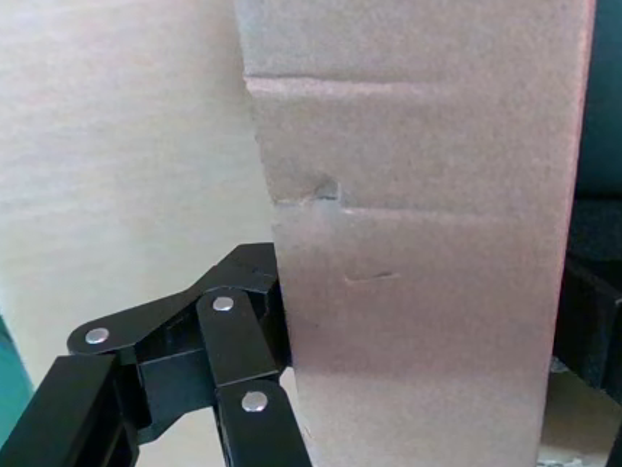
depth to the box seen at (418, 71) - 0.102 m
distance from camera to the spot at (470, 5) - 0.095 m
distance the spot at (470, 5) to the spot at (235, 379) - 0.069 m
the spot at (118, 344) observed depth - 0.114 m
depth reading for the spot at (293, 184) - 0.117 m
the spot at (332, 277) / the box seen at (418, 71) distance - 0.044 m
